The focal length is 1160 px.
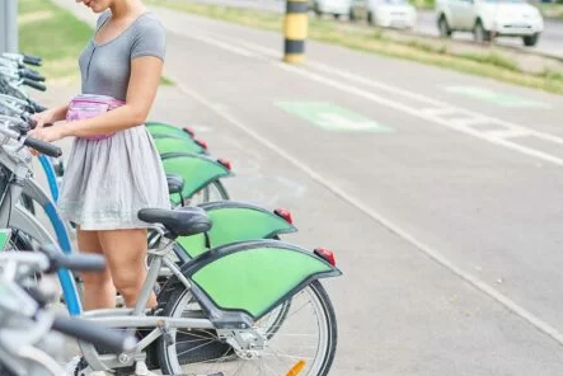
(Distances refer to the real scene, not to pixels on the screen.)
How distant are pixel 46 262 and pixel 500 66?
22625 millimetres

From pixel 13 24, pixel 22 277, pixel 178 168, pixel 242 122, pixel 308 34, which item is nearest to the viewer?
pixel 22 277

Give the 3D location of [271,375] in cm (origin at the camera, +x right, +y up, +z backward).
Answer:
(-4, -79, -485)

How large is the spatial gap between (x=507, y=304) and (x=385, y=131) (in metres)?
7.31

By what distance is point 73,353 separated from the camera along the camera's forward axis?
4.77m

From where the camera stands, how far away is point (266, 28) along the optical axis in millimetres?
36776

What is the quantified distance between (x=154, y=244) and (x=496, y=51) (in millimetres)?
23242

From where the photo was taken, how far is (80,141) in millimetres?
4625

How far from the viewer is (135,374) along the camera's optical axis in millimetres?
4620

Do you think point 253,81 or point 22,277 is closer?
point 22,277

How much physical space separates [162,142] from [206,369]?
251 cm

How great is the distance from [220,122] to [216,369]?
9.29 metres

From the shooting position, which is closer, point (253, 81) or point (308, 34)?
point (253, 81)

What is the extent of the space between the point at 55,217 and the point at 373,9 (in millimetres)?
35343

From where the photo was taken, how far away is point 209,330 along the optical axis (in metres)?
4.64

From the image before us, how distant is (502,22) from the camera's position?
30.0 meters

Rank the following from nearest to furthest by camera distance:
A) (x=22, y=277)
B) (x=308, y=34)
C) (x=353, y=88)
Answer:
(x=22, y=277) < (x=353, y=88) < (x=308, y=34)

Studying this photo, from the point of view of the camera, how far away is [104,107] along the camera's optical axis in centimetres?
450

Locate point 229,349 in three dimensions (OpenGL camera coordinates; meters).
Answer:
(-0.21, -0.66, -4.69)

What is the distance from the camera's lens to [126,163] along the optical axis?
4.58m

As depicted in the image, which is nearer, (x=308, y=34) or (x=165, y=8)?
(x=308, y=34)

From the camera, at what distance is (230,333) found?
462 cm

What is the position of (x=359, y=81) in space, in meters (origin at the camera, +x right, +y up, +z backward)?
(1.32, 1.81, -19.78)
